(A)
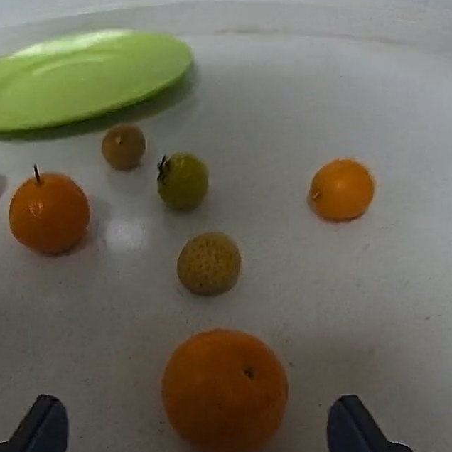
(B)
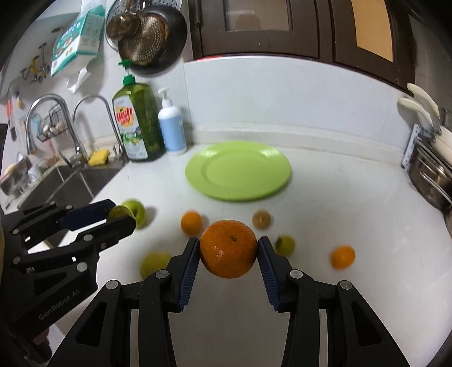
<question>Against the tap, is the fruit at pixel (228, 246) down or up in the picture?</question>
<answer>Down</answer>
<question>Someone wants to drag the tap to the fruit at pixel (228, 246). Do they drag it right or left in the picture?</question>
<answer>Right</answer>
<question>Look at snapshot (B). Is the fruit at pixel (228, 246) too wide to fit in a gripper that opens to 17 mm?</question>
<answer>Yes</answer>
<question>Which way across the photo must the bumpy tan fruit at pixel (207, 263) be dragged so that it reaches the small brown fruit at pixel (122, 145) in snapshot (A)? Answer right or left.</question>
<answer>Left</answer>
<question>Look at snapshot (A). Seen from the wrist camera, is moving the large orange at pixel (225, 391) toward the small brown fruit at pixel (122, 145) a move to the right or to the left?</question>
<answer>Left</answer>
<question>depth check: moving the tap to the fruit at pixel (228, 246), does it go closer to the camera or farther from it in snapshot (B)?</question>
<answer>Closer</answer>
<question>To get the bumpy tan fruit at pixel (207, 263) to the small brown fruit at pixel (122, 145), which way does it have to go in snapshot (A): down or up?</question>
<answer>Up</answer>
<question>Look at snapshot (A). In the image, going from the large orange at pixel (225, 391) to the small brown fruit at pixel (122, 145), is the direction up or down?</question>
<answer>Up</answer>
